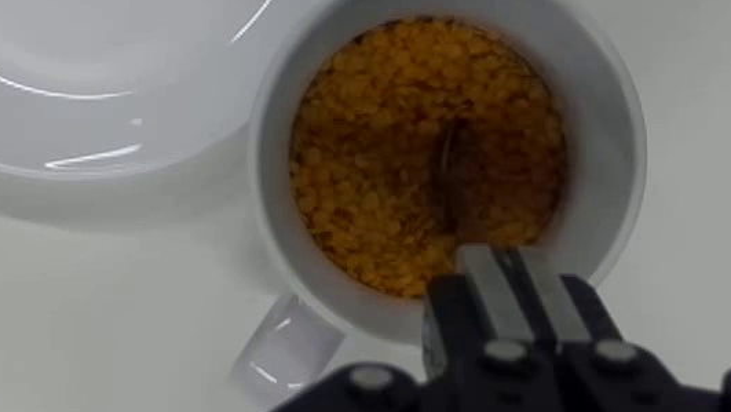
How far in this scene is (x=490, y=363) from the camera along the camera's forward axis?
121mm

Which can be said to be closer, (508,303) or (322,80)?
(508,303)

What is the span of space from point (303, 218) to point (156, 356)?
0.408ft

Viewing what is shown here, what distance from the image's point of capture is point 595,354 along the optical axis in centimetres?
12.7

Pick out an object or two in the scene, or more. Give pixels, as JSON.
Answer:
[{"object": "mug", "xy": [607, 126]}]

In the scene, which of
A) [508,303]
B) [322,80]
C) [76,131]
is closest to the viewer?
[508,303]

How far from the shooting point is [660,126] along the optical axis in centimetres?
30.7

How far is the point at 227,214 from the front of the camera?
30.7cm

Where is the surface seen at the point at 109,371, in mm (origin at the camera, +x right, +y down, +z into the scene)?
(-85, 55, 308)

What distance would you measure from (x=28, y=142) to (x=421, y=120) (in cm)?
15.1

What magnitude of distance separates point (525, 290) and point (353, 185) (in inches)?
2.53

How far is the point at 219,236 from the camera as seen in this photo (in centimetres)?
30.7

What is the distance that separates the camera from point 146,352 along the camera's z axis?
12.14 inches

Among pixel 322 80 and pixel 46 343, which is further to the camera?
pixel 46 343

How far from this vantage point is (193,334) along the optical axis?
0.308 meters

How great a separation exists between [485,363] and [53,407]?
0.745 ft

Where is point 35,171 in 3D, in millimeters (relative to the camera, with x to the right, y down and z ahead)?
(-105, -11, 294)

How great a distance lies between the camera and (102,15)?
0.301m
